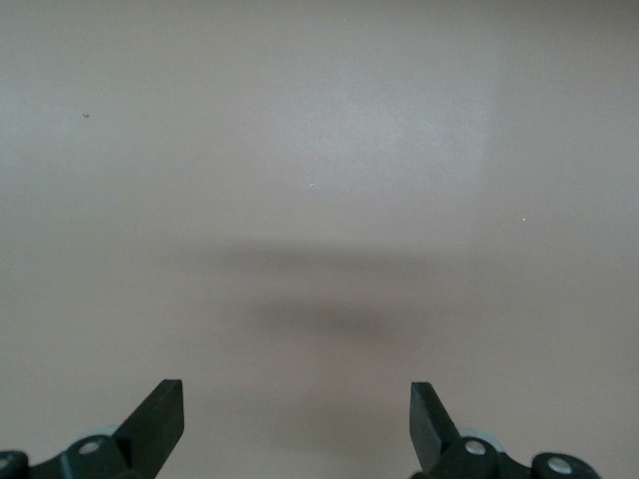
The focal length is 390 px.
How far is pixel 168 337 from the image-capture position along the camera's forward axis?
0.544m

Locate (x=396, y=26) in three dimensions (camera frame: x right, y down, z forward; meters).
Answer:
(0.089, -0.262, 0.462)

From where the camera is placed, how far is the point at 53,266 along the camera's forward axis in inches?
21.33

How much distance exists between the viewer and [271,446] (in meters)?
0.556

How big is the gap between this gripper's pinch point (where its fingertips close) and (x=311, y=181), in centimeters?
36.2

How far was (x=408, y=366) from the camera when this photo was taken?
52.3 centimetres

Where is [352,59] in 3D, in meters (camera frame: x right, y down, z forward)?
(0.037, -0.226, 0.472)

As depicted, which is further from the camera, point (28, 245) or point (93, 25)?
point (28, 245)

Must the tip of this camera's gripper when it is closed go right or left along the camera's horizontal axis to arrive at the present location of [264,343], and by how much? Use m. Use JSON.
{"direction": "left", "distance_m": 0.071}

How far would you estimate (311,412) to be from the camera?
0.544m

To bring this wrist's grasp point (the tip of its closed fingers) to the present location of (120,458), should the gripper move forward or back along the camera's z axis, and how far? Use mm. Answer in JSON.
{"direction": "back", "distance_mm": 62}

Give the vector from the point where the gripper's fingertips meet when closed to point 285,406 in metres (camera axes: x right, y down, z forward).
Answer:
(-0.043, 0.168, 0.381)

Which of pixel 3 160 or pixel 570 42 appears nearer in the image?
pixel 570 42

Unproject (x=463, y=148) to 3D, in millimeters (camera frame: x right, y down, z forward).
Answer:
(175, -118, 477)

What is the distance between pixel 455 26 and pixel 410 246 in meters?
0.270

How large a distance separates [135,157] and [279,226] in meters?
0.212

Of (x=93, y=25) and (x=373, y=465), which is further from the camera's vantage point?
(x=373, y=465)

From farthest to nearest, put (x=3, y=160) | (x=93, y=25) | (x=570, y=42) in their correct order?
(x=3, y=160) > (x=93, y=25) > (x=570, y=42)

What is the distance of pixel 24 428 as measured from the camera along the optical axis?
58.4 cm

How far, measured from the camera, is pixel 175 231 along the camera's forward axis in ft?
1.707

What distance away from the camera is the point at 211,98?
0.491 m

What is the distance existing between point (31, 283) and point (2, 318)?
0.074 m

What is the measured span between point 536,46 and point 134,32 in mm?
494

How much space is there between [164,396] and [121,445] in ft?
0.077

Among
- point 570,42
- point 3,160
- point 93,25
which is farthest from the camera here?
point 3,160

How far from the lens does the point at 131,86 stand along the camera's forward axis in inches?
19.55

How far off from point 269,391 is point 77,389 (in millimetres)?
288
